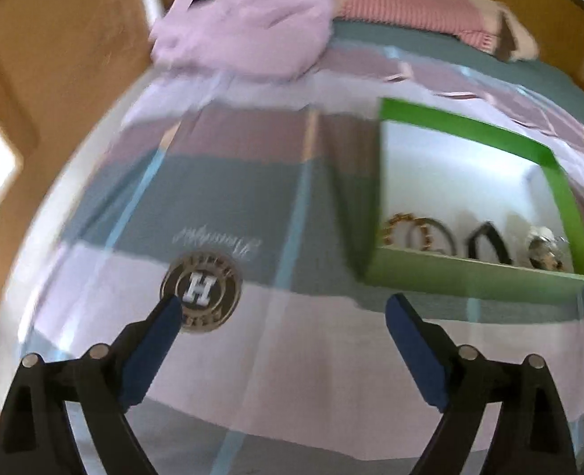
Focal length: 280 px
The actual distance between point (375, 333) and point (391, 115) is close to 9.6 inches.
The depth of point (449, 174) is 12.0 inches.
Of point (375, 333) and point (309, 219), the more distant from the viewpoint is point (309, 219).
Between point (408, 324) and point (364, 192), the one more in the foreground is point (408, 324).
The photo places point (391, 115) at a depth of 11.5 inches.
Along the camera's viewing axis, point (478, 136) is 10.8 inches out.
